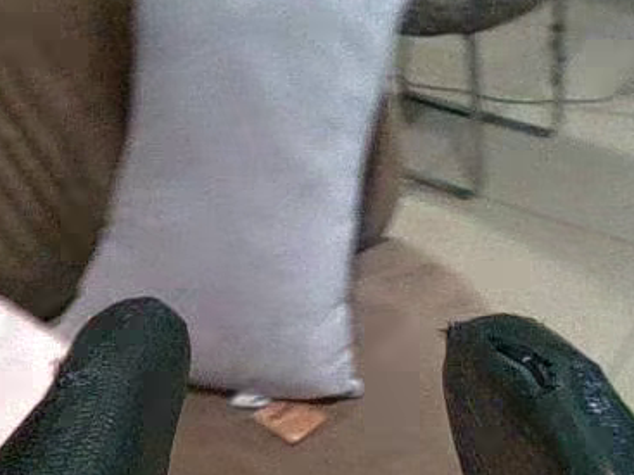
**Please tell me whether the point at (415, 327) or the point at (66, 398) is farther from the camera.**
The point at (415, 327) is further.

**what depth is the point at (367, 418) at**
61.4 cm or so.

**What is the Euclidean distance between the point at (579, 436) and the point at (415, 327)?**
Roughly 66.4 cm.

**camera to the point at (579, 436) distance pls**
Looks like 6.9 cm.

**At what distance from the camera does the point at (277, 168) appear?**
Depth: 64.4 cm.

